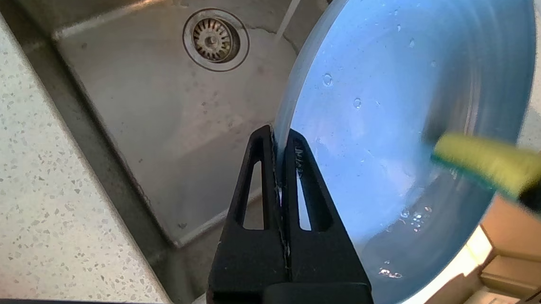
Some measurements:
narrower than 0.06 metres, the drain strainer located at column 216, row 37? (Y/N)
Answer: N.
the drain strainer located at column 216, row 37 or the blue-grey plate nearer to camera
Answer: Pretty sure it's the blue-grey plate.
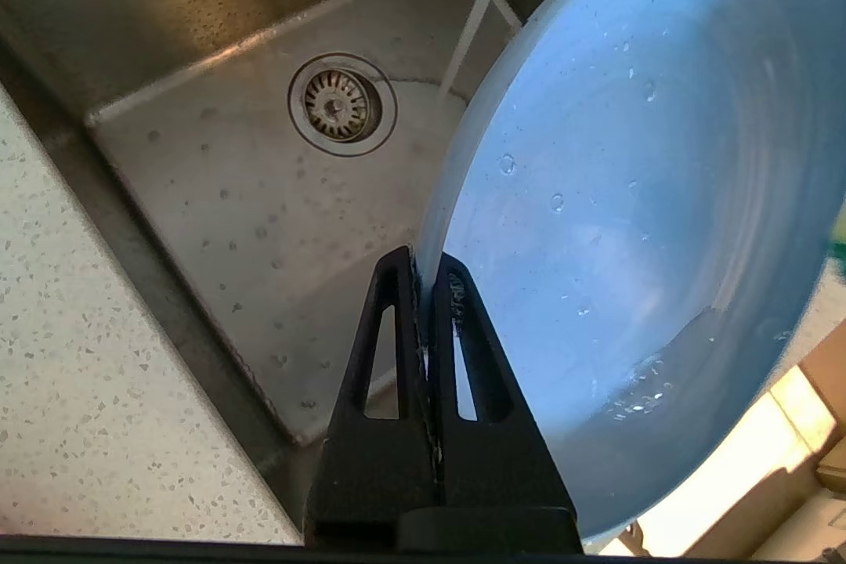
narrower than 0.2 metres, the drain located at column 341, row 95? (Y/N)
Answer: Y.
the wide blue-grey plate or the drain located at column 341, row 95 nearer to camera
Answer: Pretty sure it's the wide blue-grey plate.
